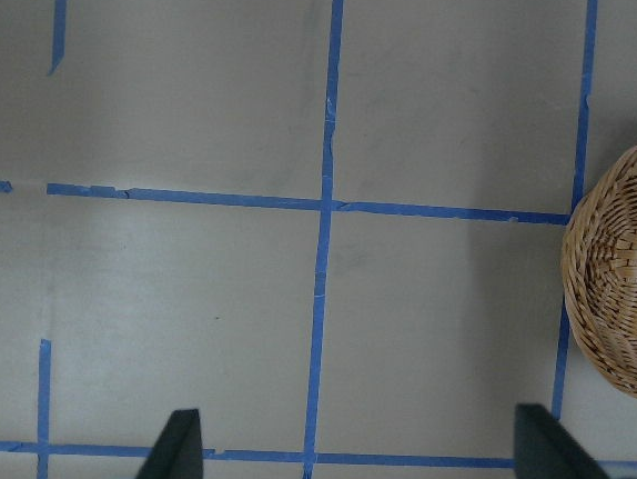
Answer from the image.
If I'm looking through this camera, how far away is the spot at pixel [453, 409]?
about 49.7cm
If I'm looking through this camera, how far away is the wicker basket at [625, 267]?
about 48.0cm
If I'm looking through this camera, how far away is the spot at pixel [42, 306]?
about 46.6cm
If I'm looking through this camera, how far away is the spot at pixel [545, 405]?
about 50.2cm
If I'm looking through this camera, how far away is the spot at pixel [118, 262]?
about 46.7cm
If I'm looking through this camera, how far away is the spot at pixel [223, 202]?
about 46.9cm
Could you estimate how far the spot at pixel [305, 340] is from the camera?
about 48.3cm
